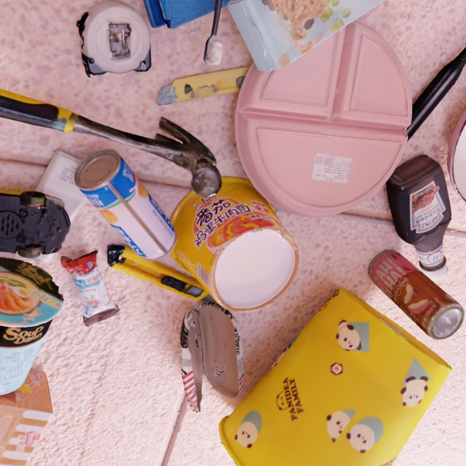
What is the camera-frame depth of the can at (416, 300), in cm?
84.4
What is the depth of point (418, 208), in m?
0.842
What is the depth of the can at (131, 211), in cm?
66.3
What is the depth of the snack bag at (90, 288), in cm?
72.0
